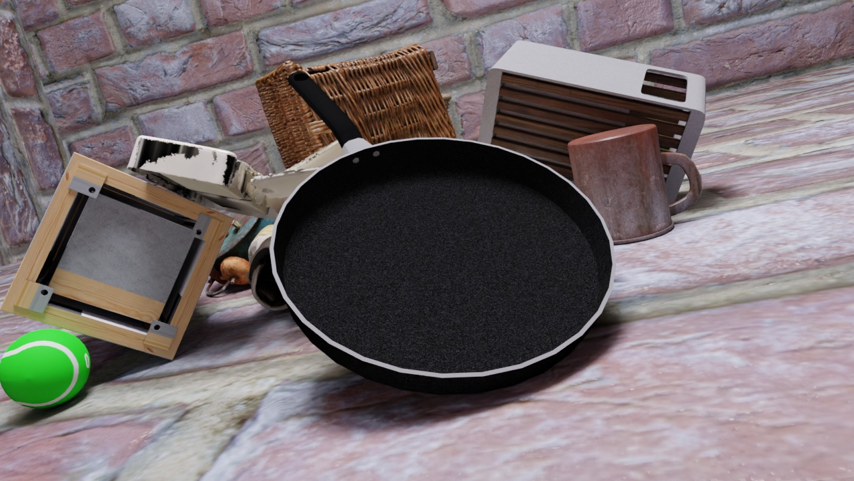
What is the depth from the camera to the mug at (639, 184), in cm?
61.8
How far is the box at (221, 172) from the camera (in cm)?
57.0
